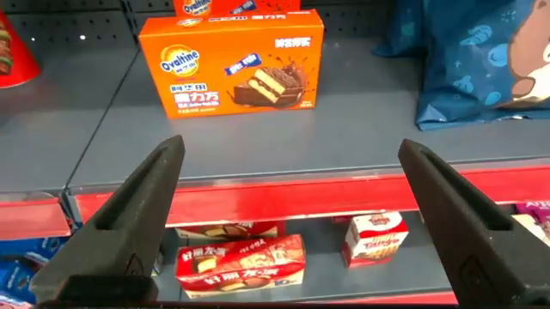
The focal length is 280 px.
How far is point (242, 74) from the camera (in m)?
0.293
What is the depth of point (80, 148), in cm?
29.9
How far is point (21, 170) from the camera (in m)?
0.280
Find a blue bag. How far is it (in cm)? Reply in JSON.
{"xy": [487, 65], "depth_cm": 27.1}
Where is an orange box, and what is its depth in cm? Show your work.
Position in the image: (234, 63)
Endpoints: (149, 68), (319, 60)
Span in pixels = sqrt((319 - 149)^2 + (68 - 60)^2) = 170 px
Real span: about 17.2 cm
Distance from the camera = focal length * real span / span in pixels = 280 * 17.2 / 170 = 28.3 cm
